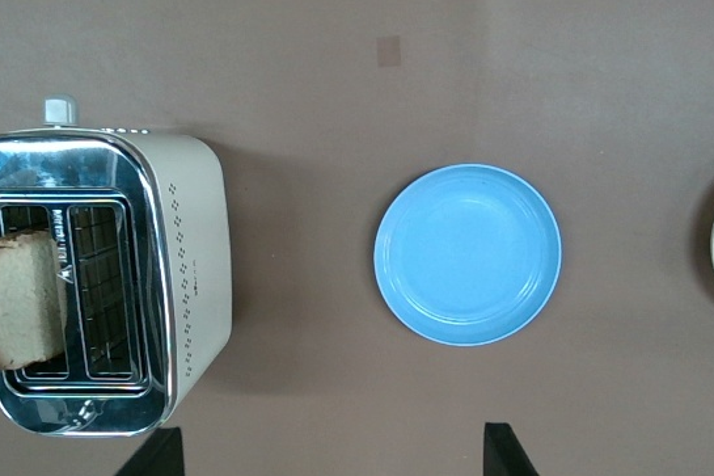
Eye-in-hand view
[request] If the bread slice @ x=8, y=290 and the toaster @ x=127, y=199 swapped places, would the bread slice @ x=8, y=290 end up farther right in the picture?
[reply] yes
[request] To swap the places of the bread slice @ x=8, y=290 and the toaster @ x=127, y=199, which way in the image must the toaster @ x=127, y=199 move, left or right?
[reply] left
